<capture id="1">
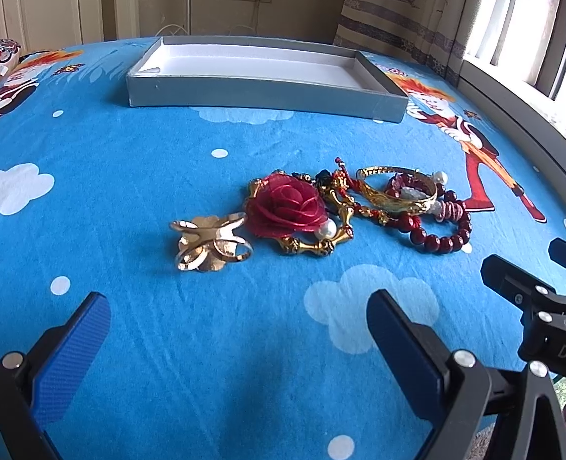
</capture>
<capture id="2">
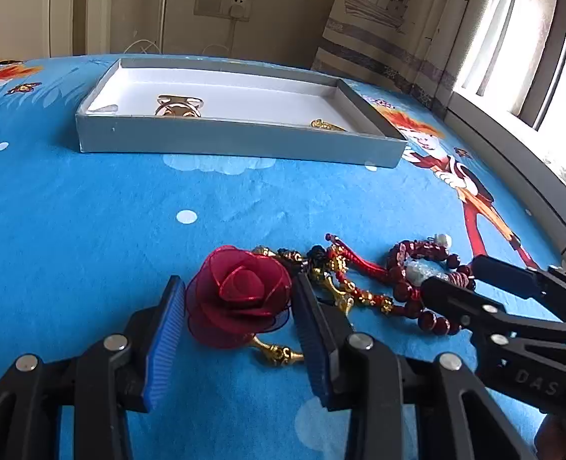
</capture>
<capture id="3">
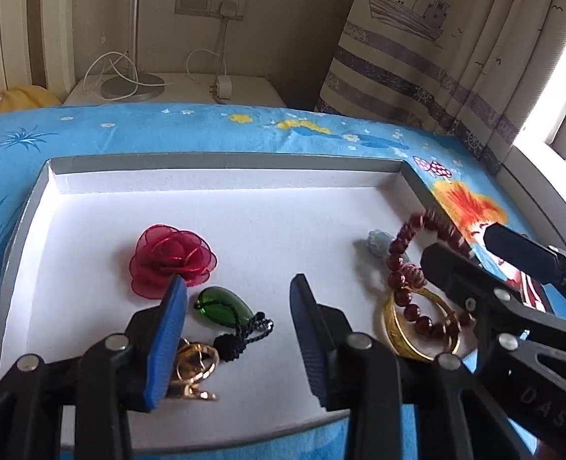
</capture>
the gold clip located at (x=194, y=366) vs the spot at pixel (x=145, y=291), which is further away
the spot at pixel (x=145, y=291)
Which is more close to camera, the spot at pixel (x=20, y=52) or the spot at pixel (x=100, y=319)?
the spot at pixel (x=100, y=319)
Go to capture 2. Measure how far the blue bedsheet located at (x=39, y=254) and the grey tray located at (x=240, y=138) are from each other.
6.5 inches
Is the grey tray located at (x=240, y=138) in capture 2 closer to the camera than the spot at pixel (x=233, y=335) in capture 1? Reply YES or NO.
NO
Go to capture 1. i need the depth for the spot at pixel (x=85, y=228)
6.4 inches
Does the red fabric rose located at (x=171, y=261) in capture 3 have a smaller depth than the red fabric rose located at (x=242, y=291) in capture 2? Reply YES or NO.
NO
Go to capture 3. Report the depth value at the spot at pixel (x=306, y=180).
9.6 inches
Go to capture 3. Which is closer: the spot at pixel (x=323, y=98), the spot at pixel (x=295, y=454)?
the spot at pixel (x=295, y=454)
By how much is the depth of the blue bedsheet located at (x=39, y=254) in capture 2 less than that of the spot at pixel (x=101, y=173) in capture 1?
2.5 inches
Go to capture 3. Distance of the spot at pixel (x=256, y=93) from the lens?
27.5 inches
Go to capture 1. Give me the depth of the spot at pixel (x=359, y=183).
8.5 inches
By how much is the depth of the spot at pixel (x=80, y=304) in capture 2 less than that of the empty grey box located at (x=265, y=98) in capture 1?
6.0 inches
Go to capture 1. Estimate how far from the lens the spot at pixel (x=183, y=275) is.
6.2 inches
